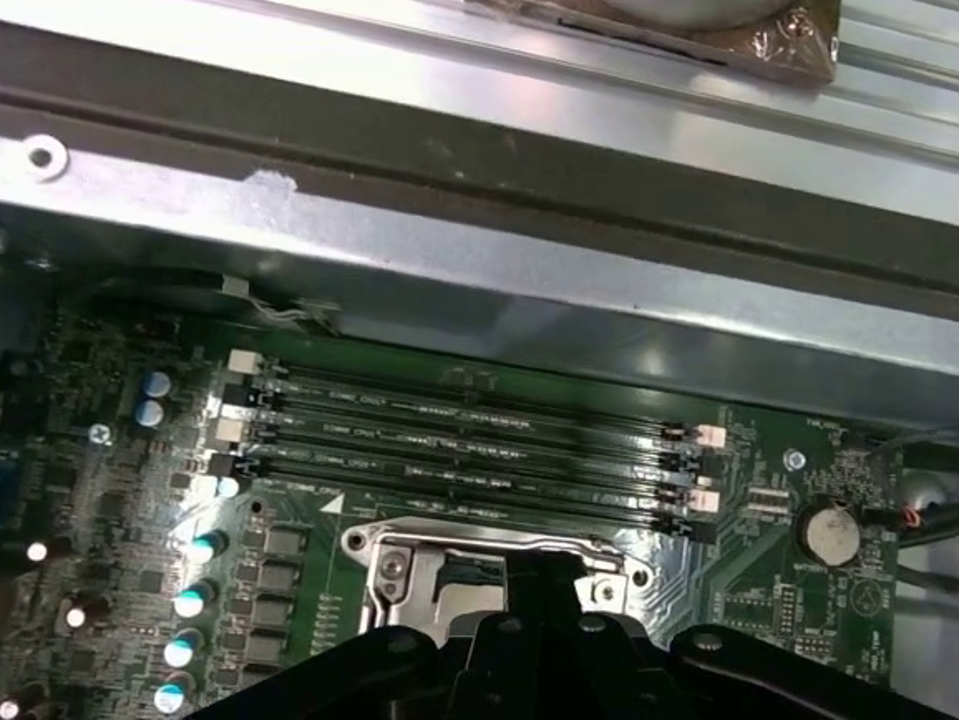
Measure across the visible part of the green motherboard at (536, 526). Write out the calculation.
True size ≈ 29.1 cm
Opposite edges: (14, 509), (894, 539)
Size in pixels = √((894 − 14)² + (539 − 509)²) = 881 px
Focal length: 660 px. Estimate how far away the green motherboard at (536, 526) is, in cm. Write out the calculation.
Distance = focal length × true size ÷ size in pixels = 660 × 29.1 ÷ 881 = 21.8 cm
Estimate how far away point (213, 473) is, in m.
0.19
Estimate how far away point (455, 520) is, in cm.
21.2
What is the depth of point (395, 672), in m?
0.10
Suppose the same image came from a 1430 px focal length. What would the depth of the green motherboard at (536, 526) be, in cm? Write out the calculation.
Distance = focal length × true size ÷ size in pixels = 1430 × 29.1 ÷ 881 = 47.2 cm
